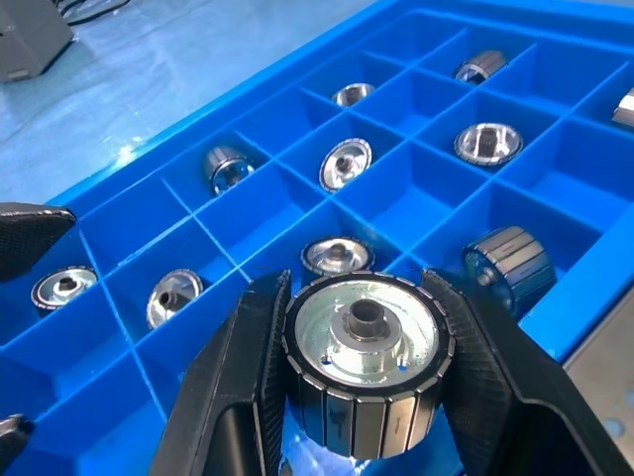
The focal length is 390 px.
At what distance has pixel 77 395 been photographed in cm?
15.5

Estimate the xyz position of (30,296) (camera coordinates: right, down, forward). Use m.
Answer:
(-0.152, 0.031, 0.211)

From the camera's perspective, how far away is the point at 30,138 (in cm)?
41.4

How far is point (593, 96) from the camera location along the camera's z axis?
187mm

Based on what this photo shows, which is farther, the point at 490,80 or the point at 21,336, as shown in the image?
the point at 490,80

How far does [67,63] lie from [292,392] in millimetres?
616

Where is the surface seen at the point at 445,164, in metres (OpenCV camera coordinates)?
(0.068, -0.037, 0.195)

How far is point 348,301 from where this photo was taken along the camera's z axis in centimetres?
8.8

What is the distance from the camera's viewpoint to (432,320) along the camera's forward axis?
8.1 centimetres

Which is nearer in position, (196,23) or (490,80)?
(490,80)

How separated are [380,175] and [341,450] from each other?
150 millimetres

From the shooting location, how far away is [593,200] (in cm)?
19.1

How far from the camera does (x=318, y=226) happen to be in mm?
191

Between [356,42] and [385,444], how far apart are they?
256 mm

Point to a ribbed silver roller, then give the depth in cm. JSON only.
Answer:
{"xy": [365, 361], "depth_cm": 7.2}

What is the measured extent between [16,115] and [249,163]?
0.395 m

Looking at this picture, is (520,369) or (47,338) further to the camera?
(47,338)

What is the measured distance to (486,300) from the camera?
0.076 metres
